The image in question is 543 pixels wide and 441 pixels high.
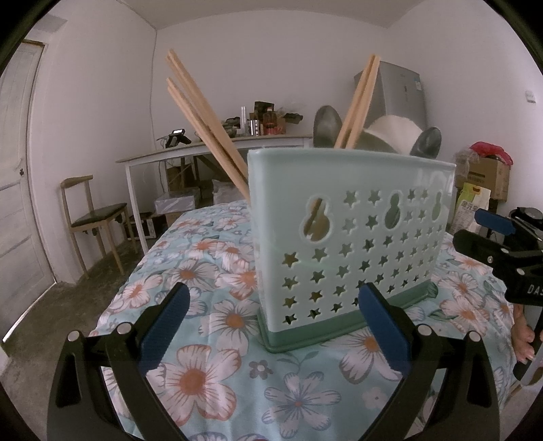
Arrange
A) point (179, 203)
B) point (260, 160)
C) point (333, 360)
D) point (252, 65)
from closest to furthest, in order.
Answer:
point (260, 160), point (333, 360), point (179, 203), point (252, 65)

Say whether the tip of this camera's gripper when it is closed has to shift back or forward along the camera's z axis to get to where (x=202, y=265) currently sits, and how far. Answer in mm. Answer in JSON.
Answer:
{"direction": "forward", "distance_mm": 111}

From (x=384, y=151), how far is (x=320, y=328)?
136 millimetres

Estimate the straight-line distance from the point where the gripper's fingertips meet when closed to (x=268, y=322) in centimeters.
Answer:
3.2

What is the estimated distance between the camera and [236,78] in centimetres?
195.8

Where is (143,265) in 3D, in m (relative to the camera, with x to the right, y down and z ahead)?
(-0.192, 0.058, 0.268)

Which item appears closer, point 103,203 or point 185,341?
point 185,341

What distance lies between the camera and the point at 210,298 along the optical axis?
0.620 ft

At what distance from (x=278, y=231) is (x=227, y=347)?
10.0cm

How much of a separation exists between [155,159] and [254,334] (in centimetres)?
128.3

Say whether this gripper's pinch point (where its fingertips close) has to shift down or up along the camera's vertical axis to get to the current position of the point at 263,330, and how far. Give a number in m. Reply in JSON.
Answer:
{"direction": "down", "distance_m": 0.048}

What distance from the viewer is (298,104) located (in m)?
2.075

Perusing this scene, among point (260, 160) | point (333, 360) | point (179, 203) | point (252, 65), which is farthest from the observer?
point (252, 65)

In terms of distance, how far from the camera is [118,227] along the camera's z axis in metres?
1.695

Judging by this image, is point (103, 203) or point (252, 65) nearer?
point (103, 203)

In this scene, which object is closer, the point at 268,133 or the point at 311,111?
the point at 268,133

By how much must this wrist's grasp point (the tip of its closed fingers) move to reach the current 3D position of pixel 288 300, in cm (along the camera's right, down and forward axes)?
(1.1, 1.2, -0.5)

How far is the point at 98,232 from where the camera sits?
4.345ft

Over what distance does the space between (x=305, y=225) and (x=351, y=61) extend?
114.21 inches

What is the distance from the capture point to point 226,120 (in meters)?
2.013

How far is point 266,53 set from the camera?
6.062 feet

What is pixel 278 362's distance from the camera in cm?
12.5

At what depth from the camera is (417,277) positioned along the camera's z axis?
158 mm

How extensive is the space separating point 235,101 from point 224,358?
2489 millimetres

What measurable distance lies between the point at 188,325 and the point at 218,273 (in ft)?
0.264

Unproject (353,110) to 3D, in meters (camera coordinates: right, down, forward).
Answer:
(0.058, -0.081, 0.120)

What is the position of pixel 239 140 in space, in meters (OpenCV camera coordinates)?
(-0.177, -0.486, 1.088)
